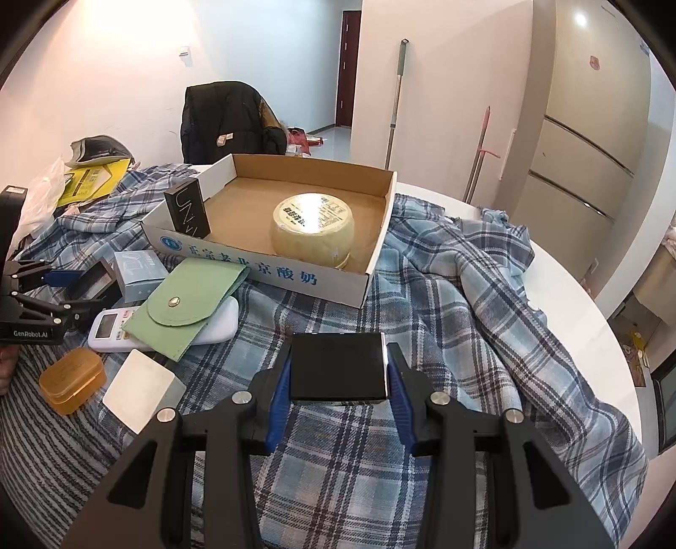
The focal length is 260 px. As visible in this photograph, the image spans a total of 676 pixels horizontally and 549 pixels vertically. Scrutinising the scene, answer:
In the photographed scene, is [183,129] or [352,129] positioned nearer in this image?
[183,129]

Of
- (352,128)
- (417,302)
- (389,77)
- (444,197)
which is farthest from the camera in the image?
(352,128)

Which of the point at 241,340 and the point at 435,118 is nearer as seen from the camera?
the point at 241,340

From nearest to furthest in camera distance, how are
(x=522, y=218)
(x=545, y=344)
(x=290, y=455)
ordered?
(x=290, y=455)
(x=545, y=344)
(x=522, y=218)

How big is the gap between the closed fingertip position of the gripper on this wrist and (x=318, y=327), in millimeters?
59

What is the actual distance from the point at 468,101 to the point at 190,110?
4.986 ft

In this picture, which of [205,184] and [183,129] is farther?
[183,129]

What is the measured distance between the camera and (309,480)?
0.11 metres

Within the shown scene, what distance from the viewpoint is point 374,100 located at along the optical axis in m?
1.22

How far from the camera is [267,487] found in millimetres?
106

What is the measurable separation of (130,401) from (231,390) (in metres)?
0.07

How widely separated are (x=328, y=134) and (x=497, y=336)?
3922 mm

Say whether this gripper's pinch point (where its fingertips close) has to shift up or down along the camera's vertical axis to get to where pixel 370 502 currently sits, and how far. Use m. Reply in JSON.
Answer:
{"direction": "down", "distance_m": 0.084}

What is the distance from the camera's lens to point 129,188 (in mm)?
350

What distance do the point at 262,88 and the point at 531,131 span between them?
247.5 centimetres

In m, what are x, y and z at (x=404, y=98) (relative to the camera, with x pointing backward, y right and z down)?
(-1.143, 0.379, -1.024)

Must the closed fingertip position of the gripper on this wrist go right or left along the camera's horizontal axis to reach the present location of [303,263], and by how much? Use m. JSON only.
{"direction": "left", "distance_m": 0.024}

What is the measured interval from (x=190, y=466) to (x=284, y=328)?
0.405ft

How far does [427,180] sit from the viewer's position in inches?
55.28

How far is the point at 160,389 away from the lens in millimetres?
121

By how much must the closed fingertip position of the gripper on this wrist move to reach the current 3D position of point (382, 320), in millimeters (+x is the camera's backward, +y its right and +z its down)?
(-66, 34, -7)

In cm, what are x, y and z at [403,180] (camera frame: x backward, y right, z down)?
(-146.4, 40.7, -61.8)

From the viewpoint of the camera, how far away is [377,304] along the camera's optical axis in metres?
0.20

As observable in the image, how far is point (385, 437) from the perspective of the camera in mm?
131

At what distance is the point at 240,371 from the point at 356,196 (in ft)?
0.82

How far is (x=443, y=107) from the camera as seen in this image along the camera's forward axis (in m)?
1.09

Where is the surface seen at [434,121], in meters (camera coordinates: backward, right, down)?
(-1.164, 0.543, -0.891)
